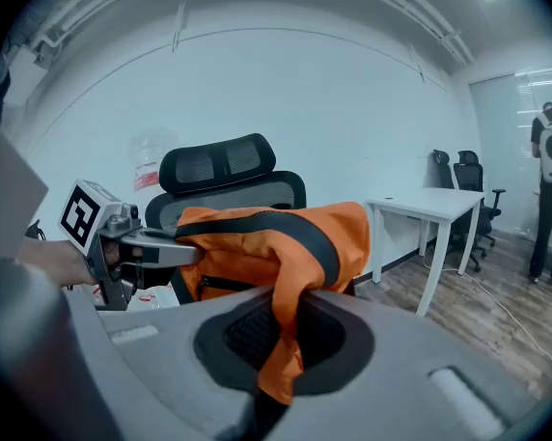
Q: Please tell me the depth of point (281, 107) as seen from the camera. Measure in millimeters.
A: 762
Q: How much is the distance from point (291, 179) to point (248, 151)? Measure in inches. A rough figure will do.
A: 7
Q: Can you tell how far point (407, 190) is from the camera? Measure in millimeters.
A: 1057
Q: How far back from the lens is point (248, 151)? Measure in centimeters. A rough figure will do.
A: 46
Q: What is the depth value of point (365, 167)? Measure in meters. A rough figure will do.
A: 0.94
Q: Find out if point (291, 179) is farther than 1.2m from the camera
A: No
